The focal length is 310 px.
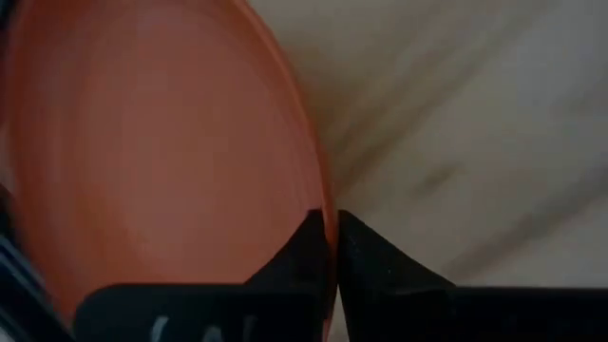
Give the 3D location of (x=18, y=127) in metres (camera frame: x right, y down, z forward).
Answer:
(-0.160, -0.026, 0.170)

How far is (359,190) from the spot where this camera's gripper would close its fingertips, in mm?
40

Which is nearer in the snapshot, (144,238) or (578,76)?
(578,76)

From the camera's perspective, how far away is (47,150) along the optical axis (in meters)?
0.174

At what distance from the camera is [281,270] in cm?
6.5

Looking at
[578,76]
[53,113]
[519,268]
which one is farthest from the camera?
[53,113]

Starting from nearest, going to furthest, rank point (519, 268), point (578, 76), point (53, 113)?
point (578, 76), point (519, 268), point (53, 113)

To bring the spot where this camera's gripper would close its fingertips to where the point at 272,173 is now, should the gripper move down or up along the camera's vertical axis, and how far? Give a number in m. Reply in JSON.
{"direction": "up", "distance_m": 0.019}

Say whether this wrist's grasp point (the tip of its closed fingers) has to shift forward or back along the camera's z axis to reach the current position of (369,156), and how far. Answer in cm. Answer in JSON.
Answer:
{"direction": "forward", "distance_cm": 3.1}

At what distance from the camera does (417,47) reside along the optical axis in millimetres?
124

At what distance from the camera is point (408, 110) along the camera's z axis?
0.131m

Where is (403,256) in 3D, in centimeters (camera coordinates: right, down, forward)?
(2.3, 1.9, 7.3)

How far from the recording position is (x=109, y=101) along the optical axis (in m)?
0.160

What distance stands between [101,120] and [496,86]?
19.1 cm

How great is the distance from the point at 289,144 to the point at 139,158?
9.1cm

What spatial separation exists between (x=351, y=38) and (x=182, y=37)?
7.2cm

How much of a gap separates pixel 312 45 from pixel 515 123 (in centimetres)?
9.0

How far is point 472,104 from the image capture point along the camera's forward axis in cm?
12.5

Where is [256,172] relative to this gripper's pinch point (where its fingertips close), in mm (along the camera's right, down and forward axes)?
(-31, -20, 22)

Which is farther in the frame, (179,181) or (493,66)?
(179,181)

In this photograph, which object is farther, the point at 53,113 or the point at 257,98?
the point at 53,113

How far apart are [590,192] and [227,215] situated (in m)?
0.153

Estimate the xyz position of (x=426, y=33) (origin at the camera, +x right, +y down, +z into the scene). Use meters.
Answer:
(0.048, -0.056, 0.122)

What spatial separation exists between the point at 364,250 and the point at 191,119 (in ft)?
0.344

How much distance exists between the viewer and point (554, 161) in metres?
0.122

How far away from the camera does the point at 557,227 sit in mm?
128

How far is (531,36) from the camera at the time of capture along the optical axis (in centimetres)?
11.4
